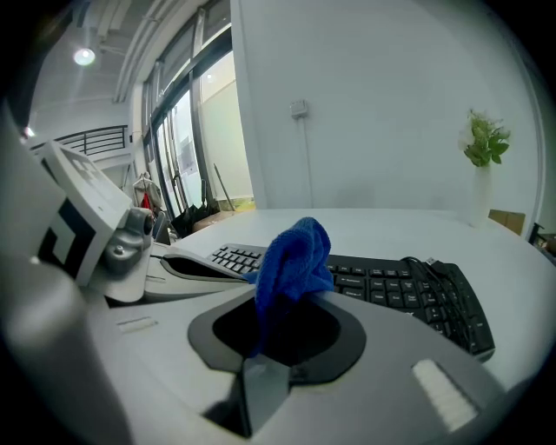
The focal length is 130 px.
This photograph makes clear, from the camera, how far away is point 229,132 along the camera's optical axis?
115.2 centimetres

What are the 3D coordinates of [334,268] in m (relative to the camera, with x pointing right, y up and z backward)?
(0.078, -0.071, -0.172)

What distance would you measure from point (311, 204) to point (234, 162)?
3.232 feet

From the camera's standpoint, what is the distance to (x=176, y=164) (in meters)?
1.701

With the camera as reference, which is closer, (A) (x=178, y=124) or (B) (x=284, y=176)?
(B) (x=284, y=176)

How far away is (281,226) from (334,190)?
1.244ft

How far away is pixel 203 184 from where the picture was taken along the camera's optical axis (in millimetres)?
932

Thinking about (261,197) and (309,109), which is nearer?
(309,109)

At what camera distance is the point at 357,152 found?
0.525 meters

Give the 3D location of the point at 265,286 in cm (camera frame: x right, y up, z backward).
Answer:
(-0.8, -3.9, -7.0)

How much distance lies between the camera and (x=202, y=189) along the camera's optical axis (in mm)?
942

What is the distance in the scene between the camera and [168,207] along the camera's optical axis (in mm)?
2308

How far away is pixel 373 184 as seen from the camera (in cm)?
54.2

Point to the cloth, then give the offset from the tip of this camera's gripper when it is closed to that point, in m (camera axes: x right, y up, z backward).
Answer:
(291, 256), offset (0.014, 0.030, 0.029)

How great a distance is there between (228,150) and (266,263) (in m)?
1.486

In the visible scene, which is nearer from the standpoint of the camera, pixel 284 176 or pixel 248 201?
pixel 284 176

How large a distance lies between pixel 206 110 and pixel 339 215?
1.829 metres

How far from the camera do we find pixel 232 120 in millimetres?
1090

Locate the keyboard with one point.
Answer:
[408,292]
